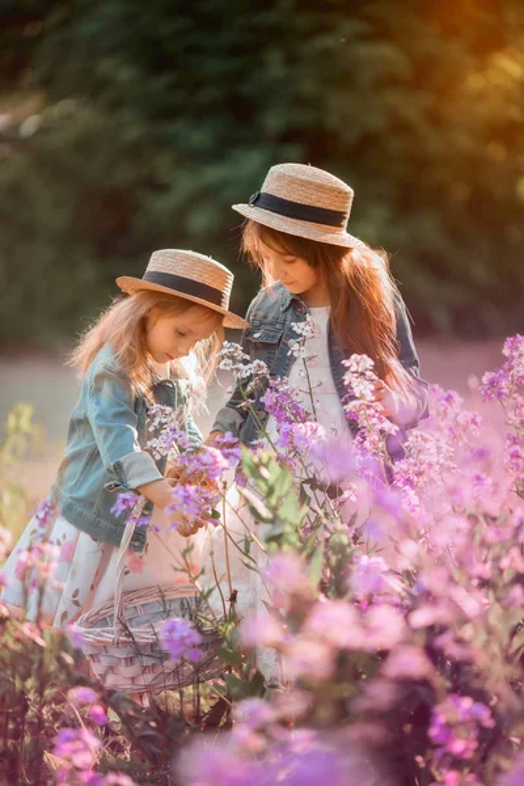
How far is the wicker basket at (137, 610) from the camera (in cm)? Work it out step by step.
Edge pixels: (141, 502), (141, 693)
Real size ≈ 34.7 cm
Size in the image = 693 - 502 = 191 px
Focal length ≈ 2430 px
Distance = focal length * real size / size in the image = 2430 * 34.7 / 191 = 441.5 cm
